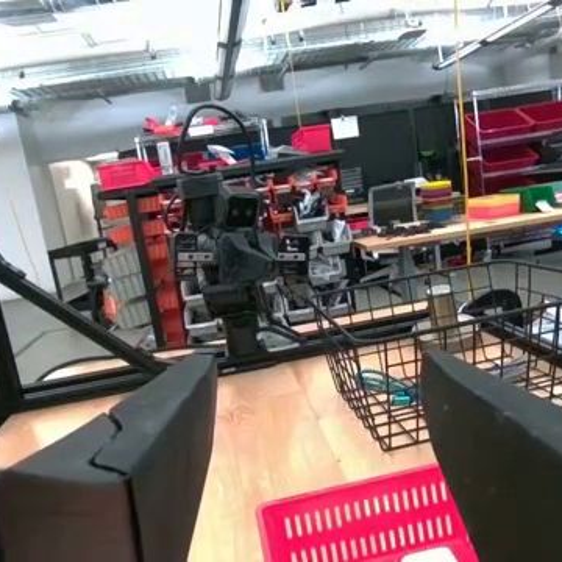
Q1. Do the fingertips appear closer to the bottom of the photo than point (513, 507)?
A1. No.

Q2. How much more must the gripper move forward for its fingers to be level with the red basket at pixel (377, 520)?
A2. Roughly 17.0 centimetres ahead of the tips.

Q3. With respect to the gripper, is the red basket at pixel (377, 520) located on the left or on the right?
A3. The answer is right.

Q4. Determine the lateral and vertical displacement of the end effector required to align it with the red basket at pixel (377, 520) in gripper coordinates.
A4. It's 6.3 centimetres to the right and 21.5 centimetres down.

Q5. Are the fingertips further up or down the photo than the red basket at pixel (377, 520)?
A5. The fingertips are further up in the photo.

